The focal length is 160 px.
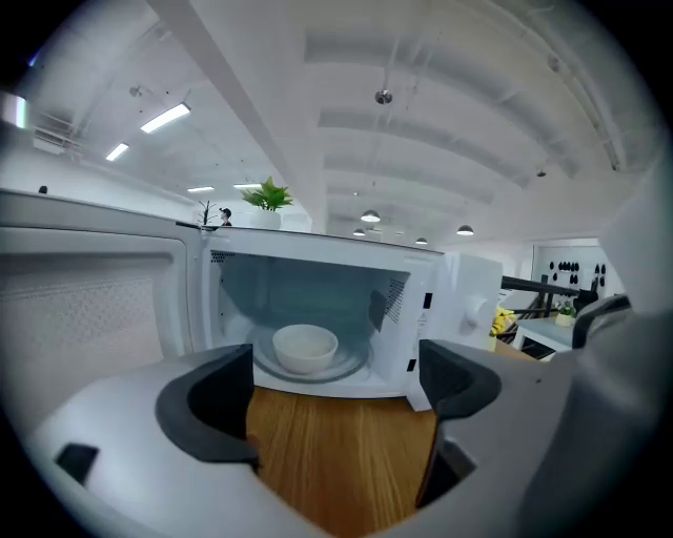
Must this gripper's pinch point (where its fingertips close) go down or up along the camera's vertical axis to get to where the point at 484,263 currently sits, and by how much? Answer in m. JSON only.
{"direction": "up", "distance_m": 0.060}

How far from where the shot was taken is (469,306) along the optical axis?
166 millimetres

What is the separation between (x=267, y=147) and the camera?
4.775ft

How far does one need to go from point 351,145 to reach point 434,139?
177.6 centimetres

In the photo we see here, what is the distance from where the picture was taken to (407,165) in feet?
11.151

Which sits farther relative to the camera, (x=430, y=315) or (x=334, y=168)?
(x=334, y=168)

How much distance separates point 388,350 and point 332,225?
6.310 meters

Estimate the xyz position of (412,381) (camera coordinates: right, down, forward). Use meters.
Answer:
(0.118, 0.178, 0.203)

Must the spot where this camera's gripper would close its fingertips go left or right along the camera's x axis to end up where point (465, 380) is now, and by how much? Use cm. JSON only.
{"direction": "right", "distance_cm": 4.0}

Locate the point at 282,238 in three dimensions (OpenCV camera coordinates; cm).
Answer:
(-6.7, -3.8, 18.8)

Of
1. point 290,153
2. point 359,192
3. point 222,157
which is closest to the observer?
point 290,153

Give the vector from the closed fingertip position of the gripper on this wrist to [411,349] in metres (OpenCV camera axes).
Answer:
(0.101, 0.065, 0.095)

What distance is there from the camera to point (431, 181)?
3785 millimetres

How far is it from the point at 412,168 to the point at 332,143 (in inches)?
82.98

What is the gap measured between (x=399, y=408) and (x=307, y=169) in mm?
3335

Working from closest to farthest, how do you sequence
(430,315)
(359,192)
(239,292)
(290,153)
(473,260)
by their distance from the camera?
(473,260) < (430,315) < (239,292) < (290,153) < (359,192)

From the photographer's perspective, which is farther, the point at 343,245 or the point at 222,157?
the point at 222,157

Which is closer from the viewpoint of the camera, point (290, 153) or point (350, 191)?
point (290, 153)

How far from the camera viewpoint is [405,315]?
204 mm

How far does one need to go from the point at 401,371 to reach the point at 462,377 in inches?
8.09

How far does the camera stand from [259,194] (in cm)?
26.0

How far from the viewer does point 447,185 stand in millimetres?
3758

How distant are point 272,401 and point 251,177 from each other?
16.041 feet

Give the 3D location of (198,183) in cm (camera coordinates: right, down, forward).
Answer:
(-413.2, -254.6, 350.3)

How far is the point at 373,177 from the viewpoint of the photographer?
4028 millimetres

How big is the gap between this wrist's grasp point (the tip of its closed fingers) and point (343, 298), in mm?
358

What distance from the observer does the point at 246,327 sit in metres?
0.309
